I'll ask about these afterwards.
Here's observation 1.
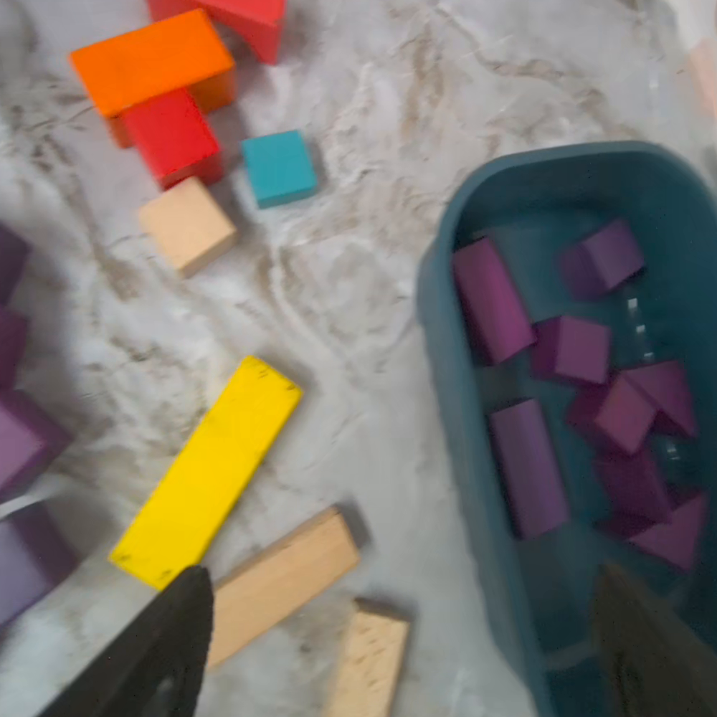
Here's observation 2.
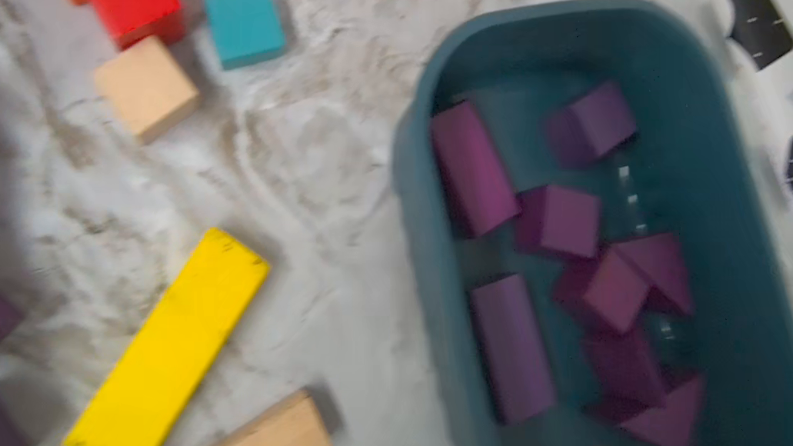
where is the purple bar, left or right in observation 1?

right

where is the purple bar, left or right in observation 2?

right

